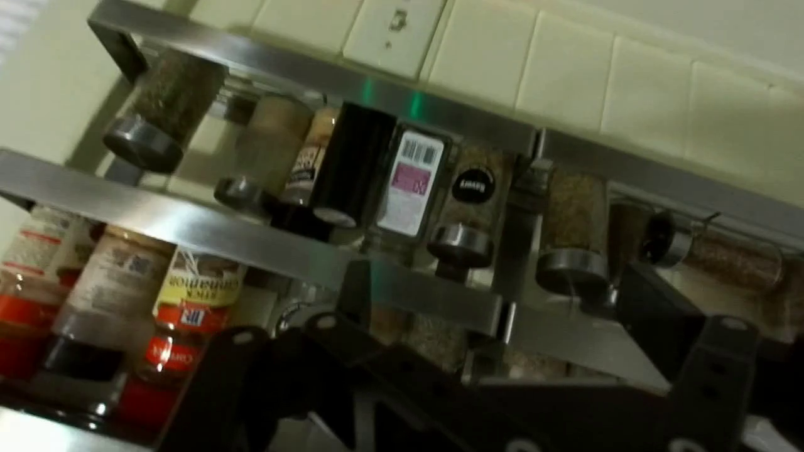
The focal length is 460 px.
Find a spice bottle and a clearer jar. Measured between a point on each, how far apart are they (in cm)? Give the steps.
Spice bottle: at (149, 134), depth: about 29.1 cm
Clearer jar: at (461, 242), depth: about 29.3 cm
Offset in the image plane: about 20.9 cm
Depth offset = 29.3 - 29.1 = 0.2 cm
Straight-line distance = sqrt(offset in the image plane^2 + depth offset^2) = sqrt(20.9^2 + 0.2^2) = 20.9 cm
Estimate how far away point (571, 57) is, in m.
0.448
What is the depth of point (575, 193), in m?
0.306
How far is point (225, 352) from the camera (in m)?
0.102
